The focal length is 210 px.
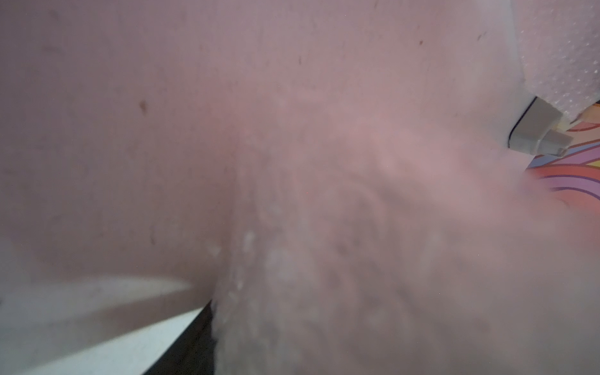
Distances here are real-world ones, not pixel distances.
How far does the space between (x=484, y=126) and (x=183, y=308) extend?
0.803 feet

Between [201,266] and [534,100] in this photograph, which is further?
[534,100]

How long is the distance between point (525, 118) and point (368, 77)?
264 millimetres

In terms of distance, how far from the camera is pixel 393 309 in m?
0.129

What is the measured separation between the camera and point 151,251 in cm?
6.8

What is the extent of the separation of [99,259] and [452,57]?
0.160 m

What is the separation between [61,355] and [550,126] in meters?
0.378

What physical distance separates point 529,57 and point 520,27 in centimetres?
3.8

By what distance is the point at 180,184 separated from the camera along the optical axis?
62mm

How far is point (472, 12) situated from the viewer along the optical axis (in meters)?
0.097

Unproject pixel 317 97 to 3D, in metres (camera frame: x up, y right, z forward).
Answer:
(0.028, 0.006, 0.072)

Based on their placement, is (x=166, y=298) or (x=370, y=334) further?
(x=370, y=334)

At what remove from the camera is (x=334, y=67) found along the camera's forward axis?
2.76 inches

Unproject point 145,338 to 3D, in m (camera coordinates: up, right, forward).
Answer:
(-0.055, -0.061, 0.084)

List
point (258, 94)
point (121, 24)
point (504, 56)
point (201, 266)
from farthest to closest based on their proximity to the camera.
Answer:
point (504, 56), point (201, 266), point (258, 94), point (121, 24)

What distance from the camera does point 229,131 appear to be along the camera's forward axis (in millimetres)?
61

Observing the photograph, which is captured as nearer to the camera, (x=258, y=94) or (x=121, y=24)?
(x=121, y=24)

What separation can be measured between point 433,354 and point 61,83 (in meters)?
0.172

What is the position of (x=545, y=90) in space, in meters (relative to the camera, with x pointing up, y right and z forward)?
(0.079, 0.213, 0.187)

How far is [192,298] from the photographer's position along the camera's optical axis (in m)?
0.088

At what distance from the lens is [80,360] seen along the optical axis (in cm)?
7.3

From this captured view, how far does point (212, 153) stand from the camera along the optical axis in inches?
2.44

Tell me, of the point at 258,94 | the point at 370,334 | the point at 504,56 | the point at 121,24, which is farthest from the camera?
the point at 504,56
